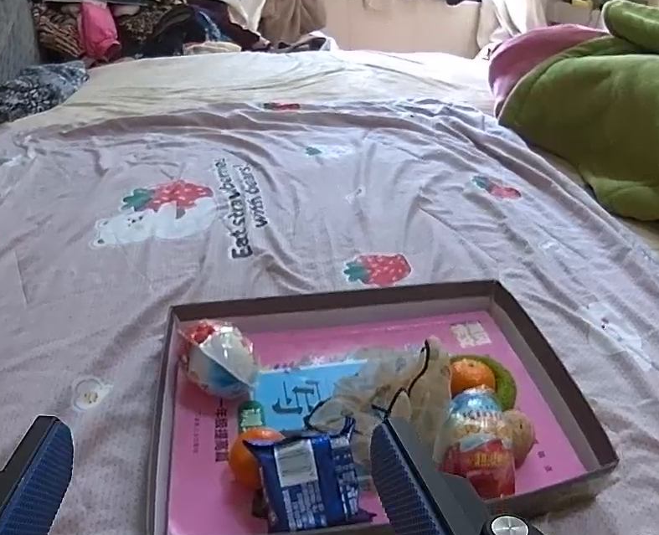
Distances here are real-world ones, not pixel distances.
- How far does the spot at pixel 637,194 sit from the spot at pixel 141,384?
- 70 cm
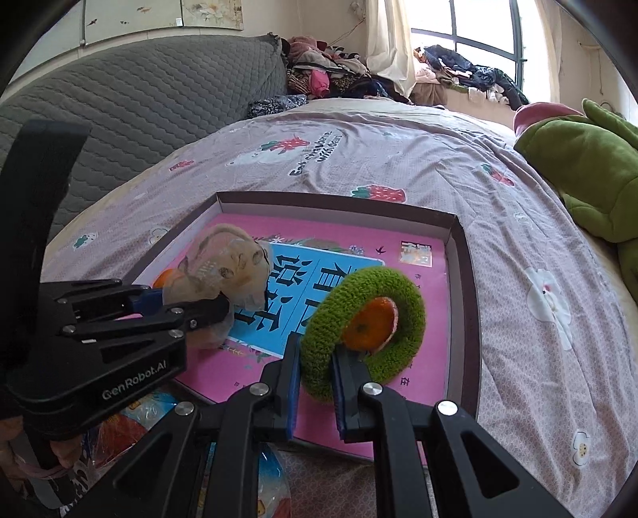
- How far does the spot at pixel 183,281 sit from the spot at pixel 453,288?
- 20 cm
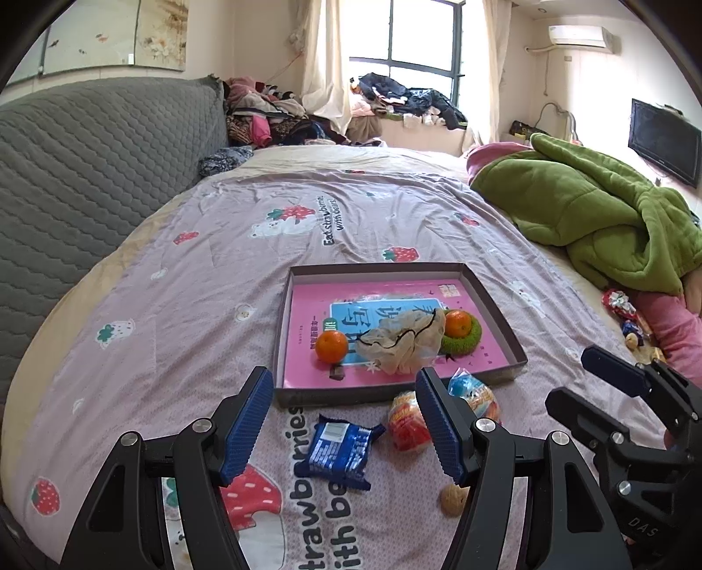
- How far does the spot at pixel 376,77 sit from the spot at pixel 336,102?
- 94 cm
